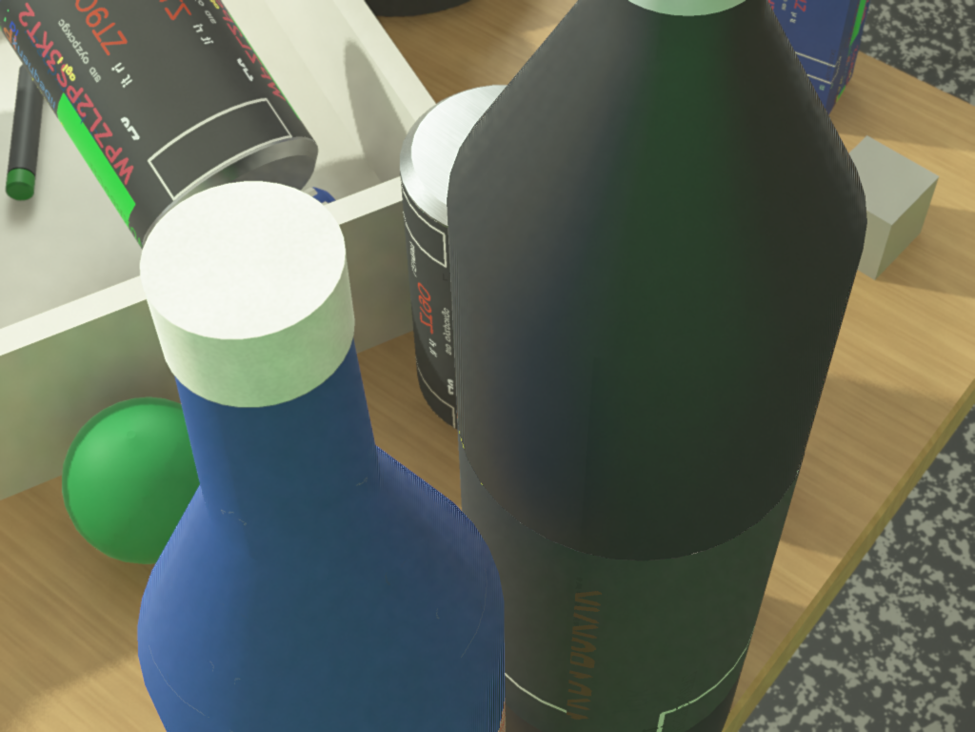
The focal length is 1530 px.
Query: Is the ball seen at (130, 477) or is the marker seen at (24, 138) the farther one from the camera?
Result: the marker
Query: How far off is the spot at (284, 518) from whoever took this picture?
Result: 25.5 centimetres
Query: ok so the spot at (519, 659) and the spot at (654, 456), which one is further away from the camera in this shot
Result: the spot at (519, 659)
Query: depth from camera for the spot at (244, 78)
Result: 53.8 centimetres
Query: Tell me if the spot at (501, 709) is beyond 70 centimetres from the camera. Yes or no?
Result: no
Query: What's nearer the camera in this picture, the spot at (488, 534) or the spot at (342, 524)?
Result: the spot at (342, 524)
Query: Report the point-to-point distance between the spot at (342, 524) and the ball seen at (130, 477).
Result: 24.7 centimetres
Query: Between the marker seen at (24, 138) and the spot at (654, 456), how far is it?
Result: 40.5 centimetres
